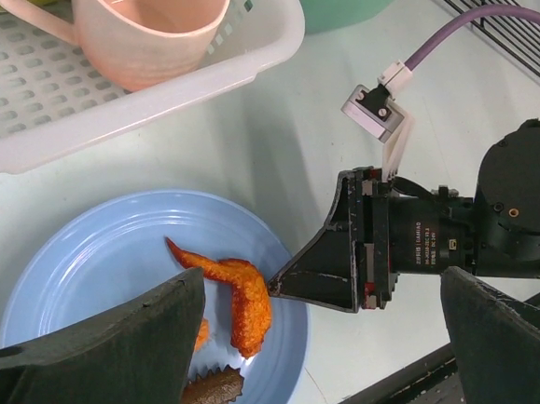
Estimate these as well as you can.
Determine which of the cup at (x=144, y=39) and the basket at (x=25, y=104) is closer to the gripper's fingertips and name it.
the cup
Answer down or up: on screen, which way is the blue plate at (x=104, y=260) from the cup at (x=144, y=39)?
down
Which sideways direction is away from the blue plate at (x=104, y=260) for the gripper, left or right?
right
